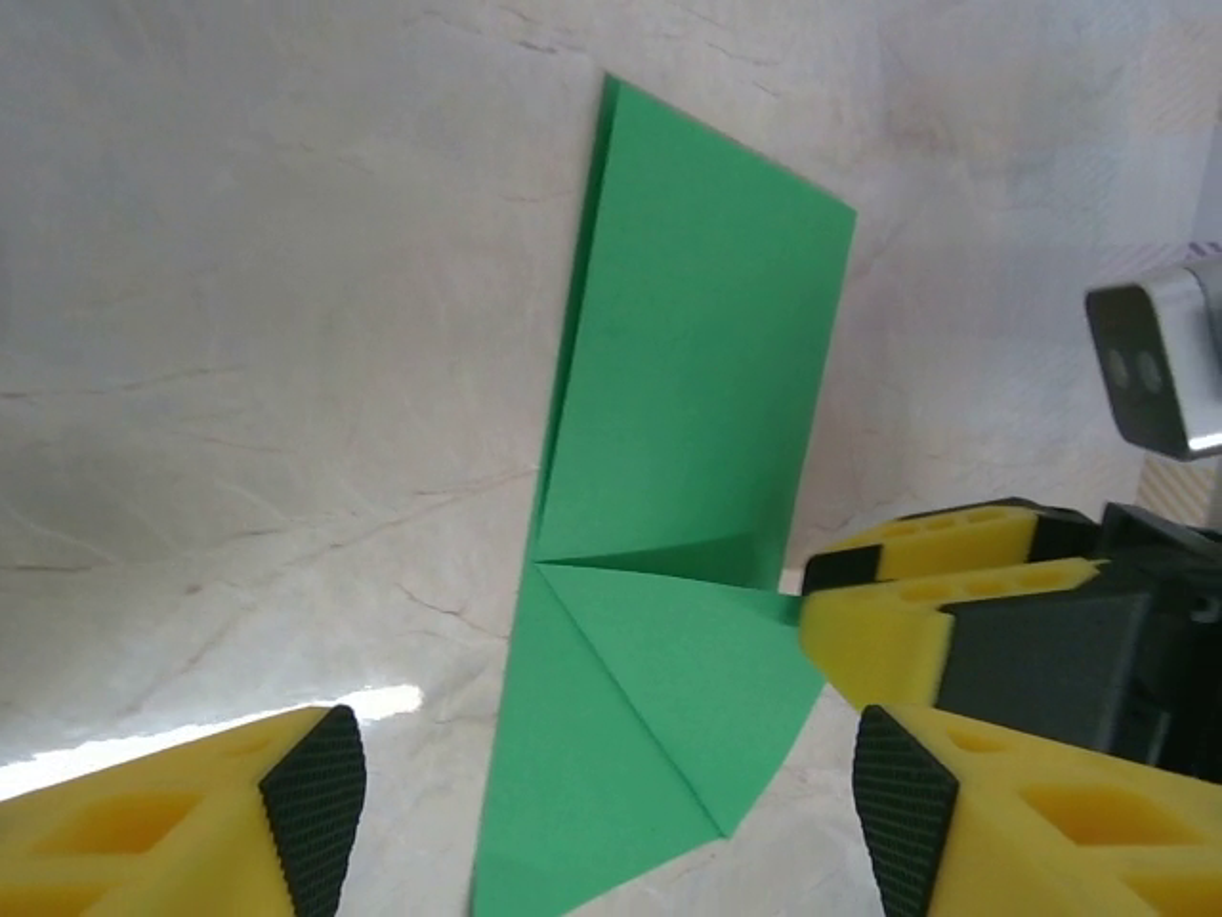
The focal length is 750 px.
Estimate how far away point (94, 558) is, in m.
0.103
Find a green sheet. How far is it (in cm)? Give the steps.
Position in the image: (659, 696)
Opposite edges: (630, 877), (751, 153)
Apparent size = √((751 − 630)² + (877 − 153)²) = 734 px
Physical size ≈ 19.2 cm
Distance = focal length × physical size ÷ apparent size = 750 × 19.2 ÷ 734 = 19.6 cm
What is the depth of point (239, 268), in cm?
11.0
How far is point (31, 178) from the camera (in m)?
0.092
